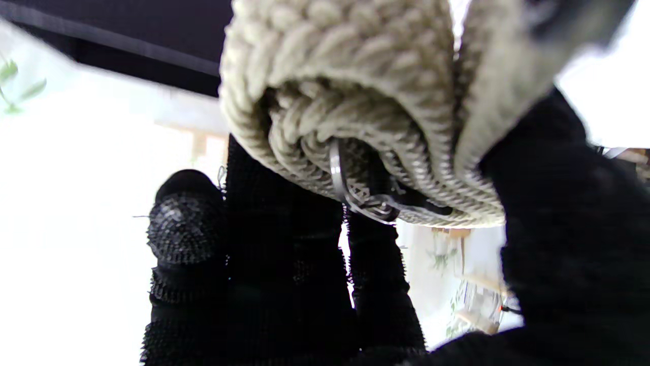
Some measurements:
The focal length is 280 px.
Prompt: I'd like the distance from the camera to the spot at pixel 495,315. In cm, please. Leave out the unit.
Response: 116.1

Prompt: Order the spot at pixel 136,341 and the spot at pixel 40,130 by distance to the camera: which is closest?
Response: spot at pixel 40,130

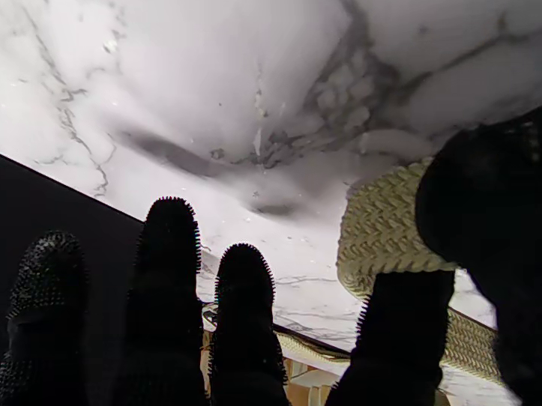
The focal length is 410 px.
Prompt: I'd like the distance from the camera to the spot at pixel 475,24. In cm, please. Leave out the unit.
Response: 8.1

Prompt: Order the spot at pixel 216,147 and the spot at pixel 204,75 by distance to the camera: which is closest?
Response: spot at pixel 204,75

